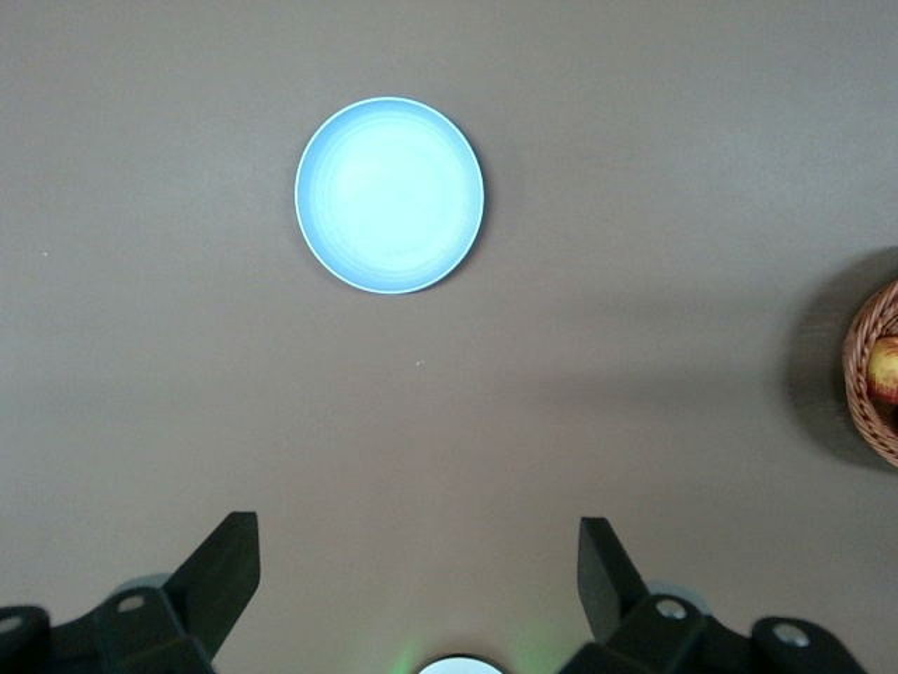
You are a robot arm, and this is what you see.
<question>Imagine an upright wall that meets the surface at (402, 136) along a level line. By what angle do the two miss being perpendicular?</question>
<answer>approx. 6 deg</answer>
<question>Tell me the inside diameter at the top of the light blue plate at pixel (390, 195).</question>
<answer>approx. 19 cm</answer>
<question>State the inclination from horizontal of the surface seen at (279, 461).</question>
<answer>approx. 0 deg</answer>
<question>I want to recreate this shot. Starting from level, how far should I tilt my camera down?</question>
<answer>approx. 78 deg</answer>
